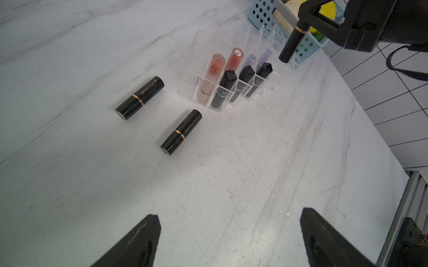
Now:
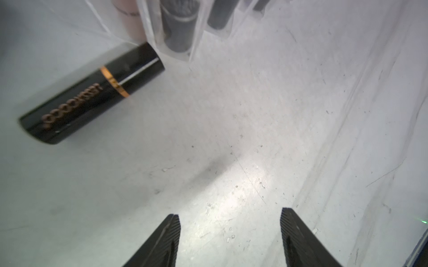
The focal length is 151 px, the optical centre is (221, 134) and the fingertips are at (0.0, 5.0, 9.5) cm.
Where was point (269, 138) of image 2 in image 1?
[255, 150]
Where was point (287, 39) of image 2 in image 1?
[261, 108]
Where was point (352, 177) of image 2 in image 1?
[309, 183]
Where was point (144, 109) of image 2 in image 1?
[200, 128]
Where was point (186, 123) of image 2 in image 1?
[216, 136]
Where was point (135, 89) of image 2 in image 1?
[198, 121]
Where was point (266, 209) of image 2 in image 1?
[256, 189]
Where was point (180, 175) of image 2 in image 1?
[212, 159]
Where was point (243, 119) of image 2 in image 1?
[242, 138]
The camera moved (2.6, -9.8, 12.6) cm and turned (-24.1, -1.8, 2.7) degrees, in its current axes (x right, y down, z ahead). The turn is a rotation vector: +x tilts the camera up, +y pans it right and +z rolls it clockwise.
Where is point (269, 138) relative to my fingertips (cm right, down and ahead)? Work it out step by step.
Match in image 1: (255, 150)
Lens distortion: small
With the camera's turn undone = (255, 150) rotated by (24.1, 1.8, -2.7) degrees = (261, 83)
Shift in y = 83 - 138 = -55 px
Pixels from centre = 83 - 134 = -51 px
Depth = (focal length * move down - pixels from centre * move ahead) / shift = (151 * (-9.8) - (-51) * 12.6) / (-55) = (-1479.8 - (-642.6)) / (-55) = -837.2 / (-55) = 15.2 cm
Right of the camera = (x - centre x) * depth / focal length = (269 - 221) * 15.2 / 151 = 4.8 cm
Down from the camera = (y - centre y) * depth / focal length = (138 - 134) * 15.2 / 151 = 0.4 cm
From the fingertips = (right, down, depth) - fingertips = (4.8, 0.4, 15.2) - (0.0, 5.0, 9.5) = (4.8, -4.6, 5.7) cm
Would closing now pinch that exact spot? no
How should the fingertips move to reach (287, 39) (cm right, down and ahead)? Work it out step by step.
Match in image 1: (261, 108)
Lens distortion: small
With the camera's turn undone = (261, 108) rotated by (24.1, 1.8, -2.7) degrees = (271, 29)
Shift in x = 271 - 287 = -16 px
Pixels from centre = 271 - 221 = 50 px
Depth = (focal length * move right - pixels from centre * move ahead) / shift = (151 * 2.6 - 50 * 12.6) / (-16) = (392.6 - 630) / (-16) = -237.4 / (-16) = 14.8 cm
Right of the camera ~ 6.5 cm
Down from the camera ~ -8.8 cm
From the fingertips = (right, down, depth) - fingertips = (6.5, -8.8, 14.8) - (0.0, 5.0, 9.5) = (6.5, -13.8, 5.3) cm
Would closing now pinch that exact spot? no
